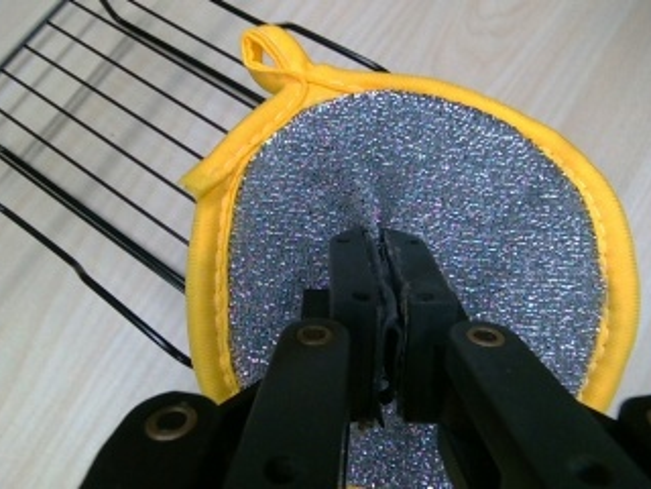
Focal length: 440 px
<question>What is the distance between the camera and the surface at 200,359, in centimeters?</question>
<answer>I'd estimate 13.6 cm.</answer>
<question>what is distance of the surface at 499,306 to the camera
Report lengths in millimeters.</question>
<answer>Depth: 130 mm.</answer>
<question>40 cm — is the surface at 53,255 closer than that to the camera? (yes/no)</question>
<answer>yes</answer>
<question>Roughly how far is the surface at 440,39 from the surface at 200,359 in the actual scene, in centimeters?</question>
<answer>roughly 22.0 cm</answer>
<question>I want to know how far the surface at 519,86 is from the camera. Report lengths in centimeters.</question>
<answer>The camera is 24.1 cm from the surface at 519,86.</answer>
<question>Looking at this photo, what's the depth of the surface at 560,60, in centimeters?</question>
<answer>Roughly 24.3 cm.</answer>
